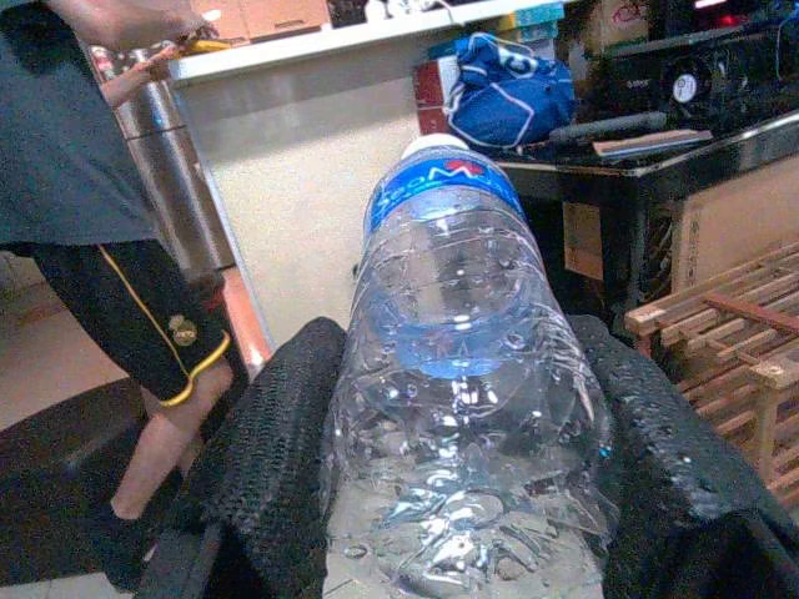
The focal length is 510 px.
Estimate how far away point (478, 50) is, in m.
1.080
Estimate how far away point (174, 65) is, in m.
0.959
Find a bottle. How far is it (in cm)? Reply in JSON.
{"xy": [470, 421], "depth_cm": 6.8}
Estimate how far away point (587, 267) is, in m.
0.983
